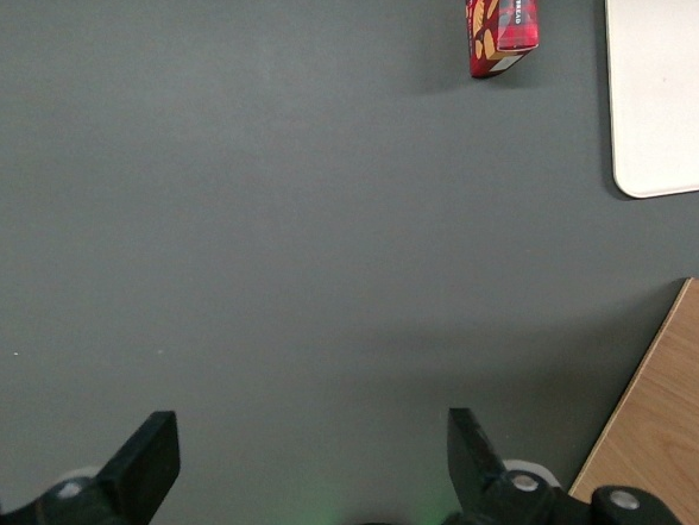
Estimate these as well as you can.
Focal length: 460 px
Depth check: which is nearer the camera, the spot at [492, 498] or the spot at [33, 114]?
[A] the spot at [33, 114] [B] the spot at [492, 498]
B

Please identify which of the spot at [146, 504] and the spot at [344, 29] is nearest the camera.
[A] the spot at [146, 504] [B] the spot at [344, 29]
A

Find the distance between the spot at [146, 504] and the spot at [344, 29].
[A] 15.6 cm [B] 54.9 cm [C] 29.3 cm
B

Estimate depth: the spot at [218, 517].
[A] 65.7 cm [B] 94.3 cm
A

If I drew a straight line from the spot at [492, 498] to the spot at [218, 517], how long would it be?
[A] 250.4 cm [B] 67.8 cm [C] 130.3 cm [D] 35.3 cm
B

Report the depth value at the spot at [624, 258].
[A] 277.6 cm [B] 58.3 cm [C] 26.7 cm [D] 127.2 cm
B

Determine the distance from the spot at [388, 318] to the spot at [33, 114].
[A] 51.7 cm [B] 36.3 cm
A

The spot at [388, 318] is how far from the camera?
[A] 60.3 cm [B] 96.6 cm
A

